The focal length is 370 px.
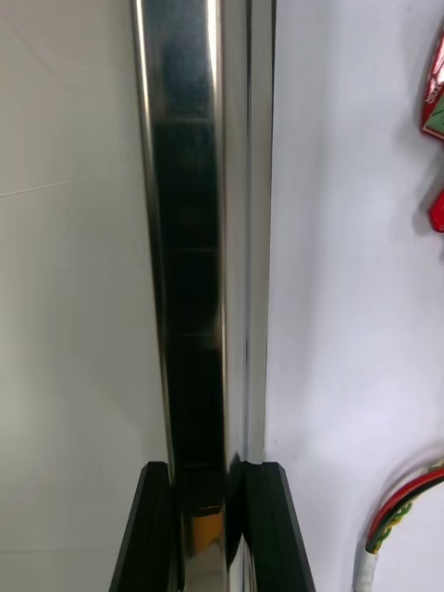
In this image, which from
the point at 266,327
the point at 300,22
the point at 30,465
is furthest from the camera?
the point at 30,465

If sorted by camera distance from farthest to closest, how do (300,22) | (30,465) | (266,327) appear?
(30,465) → (266,327) → (300,22)

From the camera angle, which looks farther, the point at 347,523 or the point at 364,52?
the point at 347,523

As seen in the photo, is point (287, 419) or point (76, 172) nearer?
point (76, 172)

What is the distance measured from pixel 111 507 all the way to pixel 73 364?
5.8 centimetres

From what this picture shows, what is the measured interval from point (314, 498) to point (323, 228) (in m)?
0.091

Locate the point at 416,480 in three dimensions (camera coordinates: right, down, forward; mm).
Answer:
(66, 60, 118)

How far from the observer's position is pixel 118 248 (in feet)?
0.302

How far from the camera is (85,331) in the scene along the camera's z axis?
10.2 centimetres

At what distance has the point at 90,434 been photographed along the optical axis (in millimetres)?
115

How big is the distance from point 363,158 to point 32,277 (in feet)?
0.288

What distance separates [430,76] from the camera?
0.077m

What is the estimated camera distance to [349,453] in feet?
0.376

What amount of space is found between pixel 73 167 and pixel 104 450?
3.39 inches

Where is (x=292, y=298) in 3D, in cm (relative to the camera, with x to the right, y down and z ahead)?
(2.1, 0.1, 9.7)

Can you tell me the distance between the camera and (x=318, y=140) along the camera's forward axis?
8.2cm

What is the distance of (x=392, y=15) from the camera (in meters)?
0.074

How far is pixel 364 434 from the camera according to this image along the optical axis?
112mm

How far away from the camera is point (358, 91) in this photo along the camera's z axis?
7.8 centimetres

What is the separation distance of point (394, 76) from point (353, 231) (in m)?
0.034

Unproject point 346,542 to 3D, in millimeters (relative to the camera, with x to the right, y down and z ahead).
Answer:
(47, 88, 129)

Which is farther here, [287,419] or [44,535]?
[44,535]

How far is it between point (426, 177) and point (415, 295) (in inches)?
1.18
